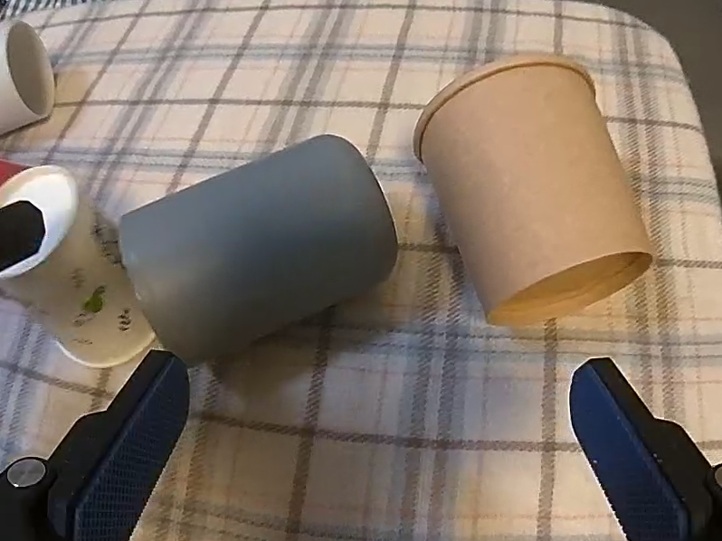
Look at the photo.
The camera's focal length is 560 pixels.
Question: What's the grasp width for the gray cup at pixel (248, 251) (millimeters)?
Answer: Roughly 65 millimeters

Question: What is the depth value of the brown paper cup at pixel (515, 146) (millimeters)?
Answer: Roughly 205 millimeters

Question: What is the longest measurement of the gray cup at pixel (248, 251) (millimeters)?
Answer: Roughly 101 millimeters

